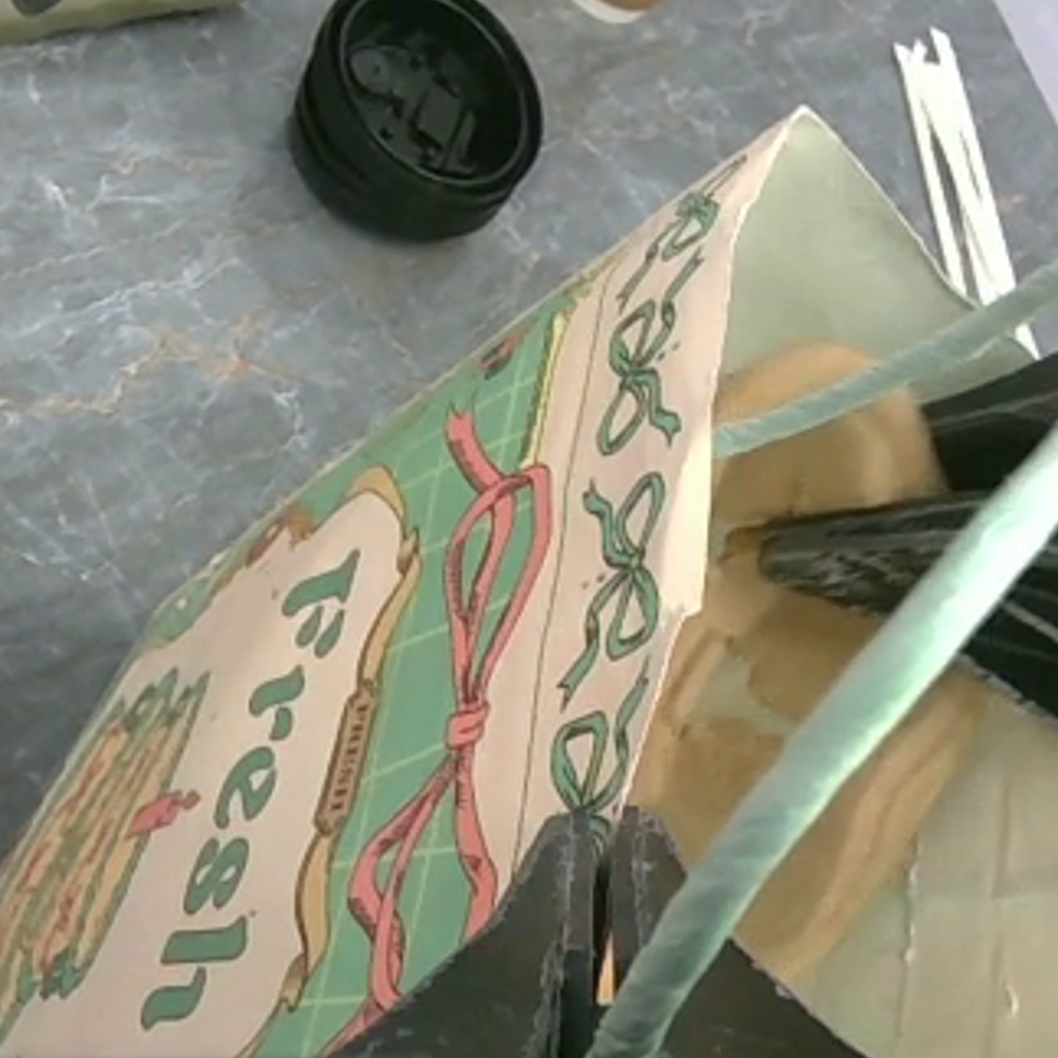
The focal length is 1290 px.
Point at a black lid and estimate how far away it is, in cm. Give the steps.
Pixel: (417, 126)
Endpoints: (305, 70), (535, 147)
Size in the image = √((535 − 305)² + (147 − 70)²) = 243 px
True size ≈ 9.0 cm
Depth = focal length × true size / size in the image = 1290 × 9.0 / 243 = 47.8 cm
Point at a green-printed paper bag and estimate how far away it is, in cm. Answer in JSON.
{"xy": [316, 774], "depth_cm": 20.8}
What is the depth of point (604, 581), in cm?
16.9
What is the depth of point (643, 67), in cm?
62.7
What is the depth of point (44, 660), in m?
0.39
